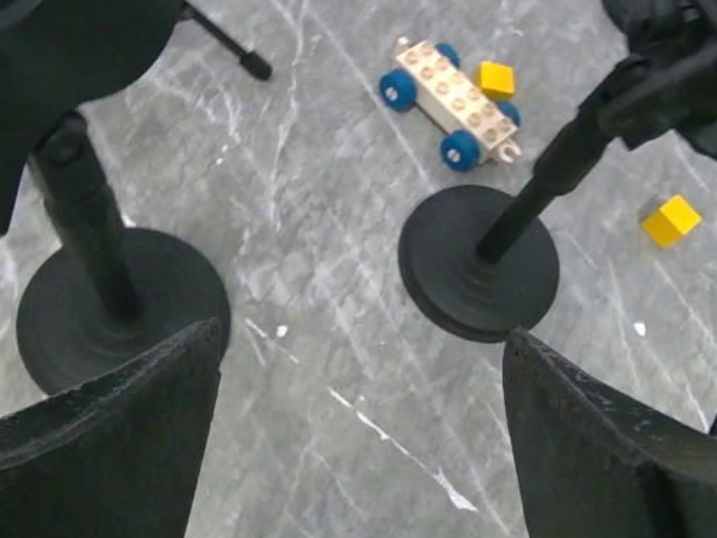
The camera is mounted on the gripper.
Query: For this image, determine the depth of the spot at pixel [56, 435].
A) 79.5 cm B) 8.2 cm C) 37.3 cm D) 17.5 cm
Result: B
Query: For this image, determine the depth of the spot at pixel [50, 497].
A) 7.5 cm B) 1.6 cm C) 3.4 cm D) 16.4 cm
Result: A
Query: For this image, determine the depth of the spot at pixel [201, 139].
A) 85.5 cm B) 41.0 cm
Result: B
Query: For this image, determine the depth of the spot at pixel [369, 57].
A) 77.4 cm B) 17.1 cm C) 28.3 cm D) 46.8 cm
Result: D
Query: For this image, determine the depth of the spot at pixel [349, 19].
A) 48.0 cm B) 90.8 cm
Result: A
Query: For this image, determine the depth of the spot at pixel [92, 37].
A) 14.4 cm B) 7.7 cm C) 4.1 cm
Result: A
